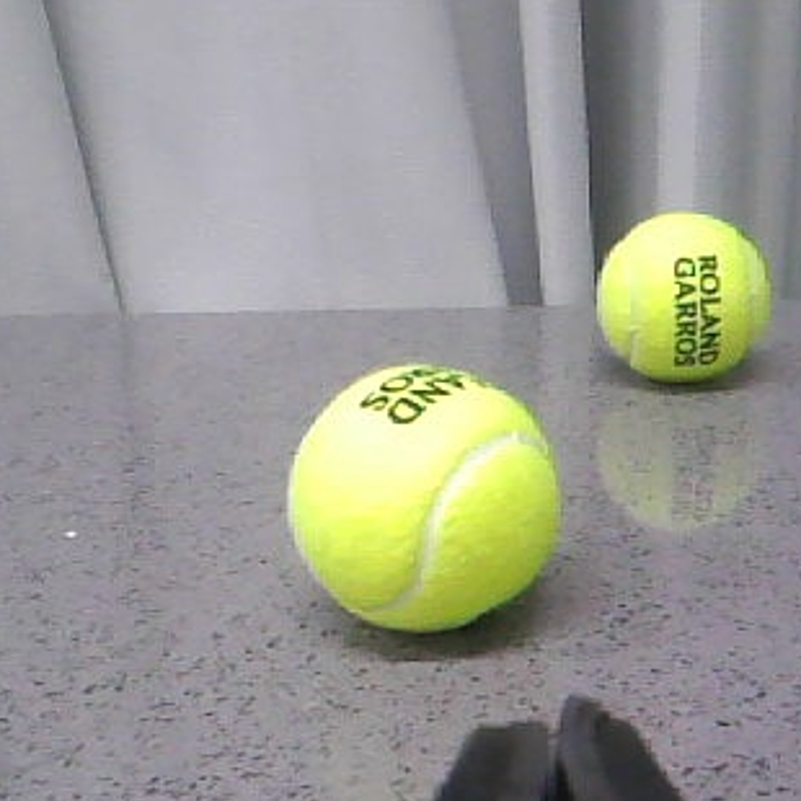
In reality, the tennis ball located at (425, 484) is 6.6 cm wide.
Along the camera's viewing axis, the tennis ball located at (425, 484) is 29.5 cm out.
